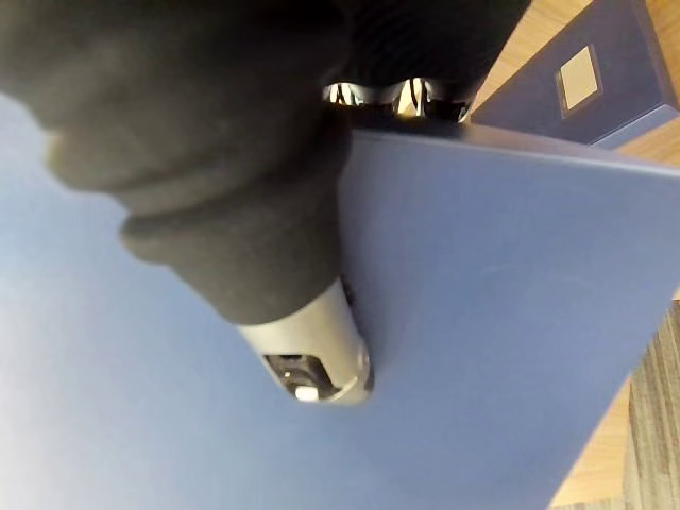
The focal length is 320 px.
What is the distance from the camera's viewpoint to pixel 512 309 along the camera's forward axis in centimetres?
11.0

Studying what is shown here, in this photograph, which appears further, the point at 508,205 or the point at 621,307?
the point at 621,307

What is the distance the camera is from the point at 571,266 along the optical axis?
0.106 meters

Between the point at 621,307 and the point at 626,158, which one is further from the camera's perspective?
the point at 621,307

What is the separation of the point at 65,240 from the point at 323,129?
2.67 inches

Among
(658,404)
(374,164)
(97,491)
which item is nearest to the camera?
(374,164)

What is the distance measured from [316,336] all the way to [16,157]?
0.251 feet

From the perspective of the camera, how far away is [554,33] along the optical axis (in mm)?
489

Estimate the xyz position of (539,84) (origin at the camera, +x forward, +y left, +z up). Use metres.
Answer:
(0.528, -0.343, 0.299)

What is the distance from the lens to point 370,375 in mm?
100

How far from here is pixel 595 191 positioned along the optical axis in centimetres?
9.2

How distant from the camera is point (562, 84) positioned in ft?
1.615

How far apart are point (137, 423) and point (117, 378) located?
0.057ft

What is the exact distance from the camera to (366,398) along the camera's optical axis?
0.104m

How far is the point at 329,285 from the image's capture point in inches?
2.74

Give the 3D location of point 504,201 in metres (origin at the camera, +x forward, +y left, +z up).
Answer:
(0.087, -0.047, 0.018)

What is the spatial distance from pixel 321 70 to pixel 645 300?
0.149m
